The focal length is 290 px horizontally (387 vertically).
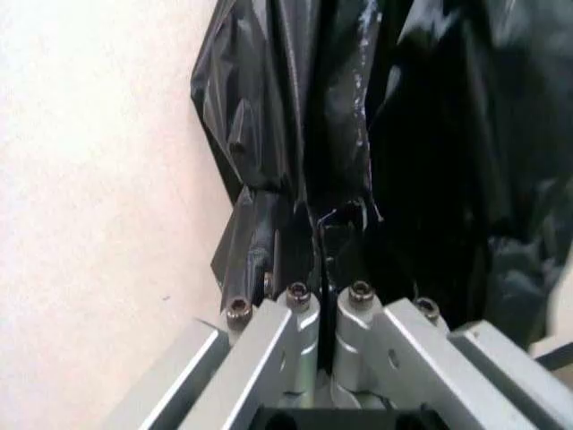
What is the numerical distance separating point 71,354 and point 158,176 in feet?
0.680

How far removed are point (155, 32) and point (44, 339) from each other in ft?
0.914

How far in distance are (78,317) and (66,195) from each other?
11.5 centimetres

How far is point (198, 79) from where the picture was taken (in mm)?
212

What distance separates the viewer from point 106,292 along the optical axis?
0.987 ft

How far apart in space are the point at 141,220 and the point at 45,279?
107mm

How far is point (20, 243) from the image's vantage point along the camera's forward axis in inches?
10.19

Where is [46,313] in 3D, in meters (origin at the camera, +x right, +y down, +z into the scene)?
(-0.246, 0.075, 0.297)

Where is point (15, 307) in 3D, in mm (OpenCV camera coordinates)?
(-268, 68, 286)

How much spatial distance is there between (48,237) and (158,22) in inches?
7.09

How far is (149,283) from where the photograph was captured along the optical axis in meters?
0.307

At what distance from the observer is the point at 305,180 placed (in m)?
0.137

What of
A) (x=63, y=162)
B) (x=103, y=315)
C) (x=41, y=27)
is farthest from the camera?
(x=103, y=315)

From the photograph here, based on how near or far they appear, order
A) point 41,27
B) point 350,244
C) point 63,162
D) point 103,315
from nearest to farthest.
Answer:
point 350,244 → point 41,27 → point 63,162 → point 103,315

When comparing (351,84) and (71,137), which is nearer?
(351,84)

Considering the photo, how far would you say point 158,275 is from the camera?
30.4 centimetres

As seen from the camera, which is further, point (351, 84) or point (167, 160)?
point (167, 160)

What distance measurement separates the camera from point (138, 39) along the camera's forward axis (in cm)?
21.1

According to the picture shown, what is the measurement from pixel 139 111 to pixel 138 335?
0.204 metres

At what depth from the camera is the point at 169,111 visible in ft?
0.777

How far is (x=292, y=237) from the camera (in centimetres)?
12.1

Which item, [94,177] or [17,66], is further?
[94,177]

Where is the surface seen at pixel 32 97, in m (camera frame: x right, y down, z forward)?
(-0.187, -0.066, 0.213)
